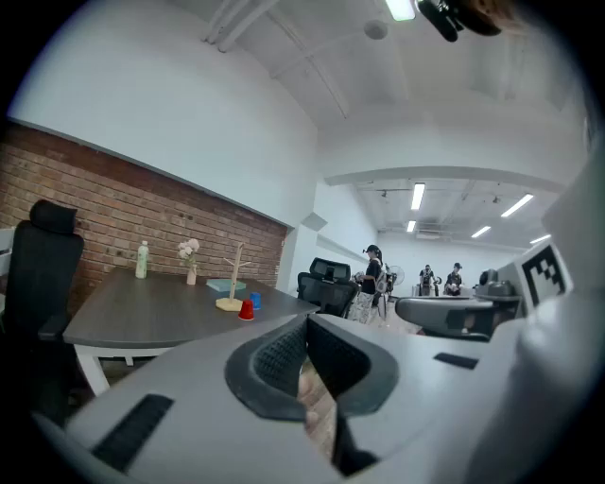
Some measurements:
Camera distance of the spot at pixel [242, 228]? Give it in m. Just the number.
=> 1.31
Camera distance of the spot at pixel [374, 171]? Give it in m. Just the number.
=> 1.40
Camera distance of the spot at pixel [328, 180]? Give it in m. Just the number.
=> 1.78
